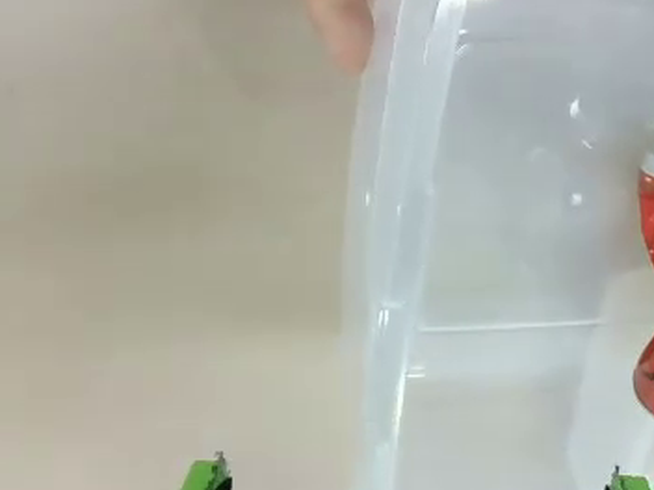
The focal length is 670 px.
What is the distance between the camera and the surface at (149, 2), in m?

Roughly 0.296 m.

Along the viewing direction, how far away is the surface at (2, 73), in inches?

Its depth is about 11.6 in.

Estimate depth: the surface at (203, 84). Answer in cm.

The surface at (203, 84) sits about 31.7 cm away.

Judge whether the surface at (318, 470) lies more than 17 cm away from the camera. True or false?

True.

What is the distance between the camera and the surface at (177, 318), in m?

That's 0.361 m.

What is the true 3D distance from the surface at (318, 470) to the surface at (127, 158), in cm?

Just about 23.3 cm.

